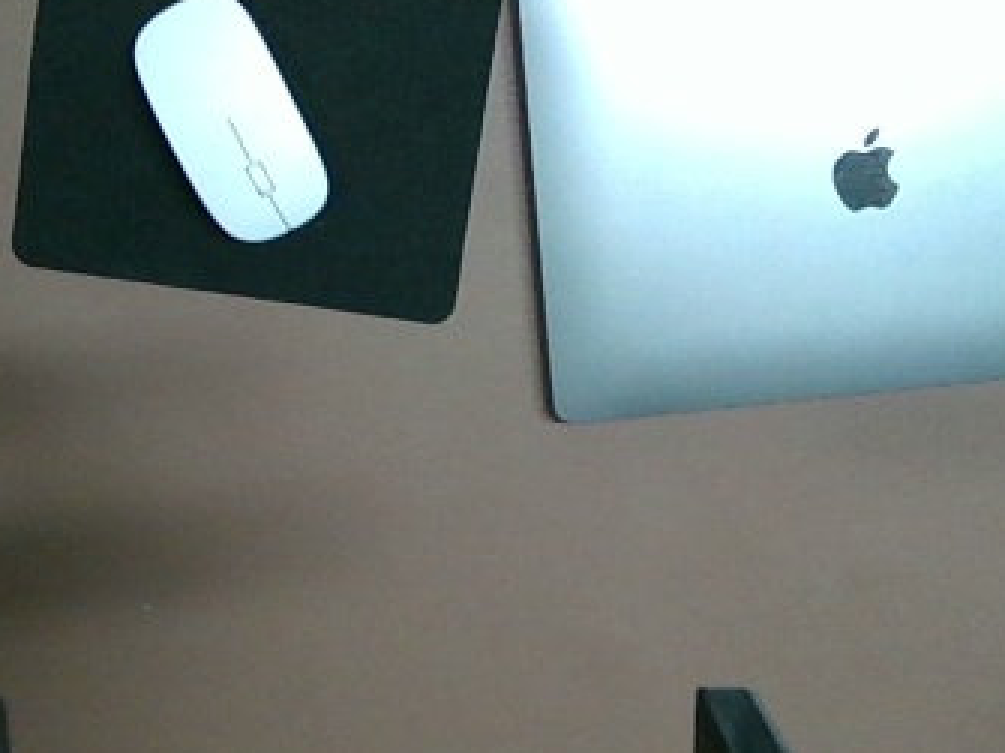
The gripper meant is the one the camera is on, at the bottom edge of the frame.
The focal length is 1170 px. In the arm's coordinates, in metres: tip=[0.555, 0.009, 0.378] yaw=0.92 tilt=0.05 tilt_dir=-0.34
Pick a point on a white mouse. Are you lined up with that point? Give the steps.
White mouse: pixel (205, 70)
Going straight down, the gripper lands at: (398, 302)
Gap right in the picture ≈ -0.081 m
Gap up in the picture ≈ 0.107 m
Picture right, in the arm's axes = (cos(yaw), sin(yaw)) = (cos(0.92), sin(0.92)) = (0.606, 0.796)
Picture up, in the arm's axes = (-sin(yaw), cos(yaw)) = (-0.796, 0.606)
Move = gap right × picture right + gap up × picture up = -0.081 × (0.606, 0.796) + 0.107 × (-0.796, 0.606) = (-0.134, 0.000) m
Target = tip + move = (0.555, 0.009) + (-0.134, 0.000) = (0.421, 0.009) m
Length of the move = √((-0.134)² + 0.000²) = 0.134 m
Lined up (within 0.02 m)? 0.134 ≥ 0.02, so no
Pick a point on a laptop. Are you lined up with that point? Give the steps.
Laptop: pixel (859, 163)
Going straight down, the gripper lands at: (398, 302)
Gap right in the picture ≈ 0.213 m
Gap up in the picture ≈ 0.060 m
Picture right, in the arm's axes = (cos(yaw), sin(yaw)) = (cos(0.92), sin(0.92)) = (0.606, 0.796)
Picture up, in the arm's axes = (-sin(yaw), cos(yaw)) = (-0.796, 0.606)
Move = gap right × picture right + gap up × picture up = 0.213 × (0.606, 0.796) + 0.060 × (-0.796, 0.606) = (0.081, 0.206) m
Target = tip + move = (0.555, 0.009) + (0.081, 0.206) = (0.636, 0.215) m
Length of the move = √(0.081² + 0.206²) = 0.221 m
Lined up (within 0.02 m)? 0.221 ≥ 0.02, so no
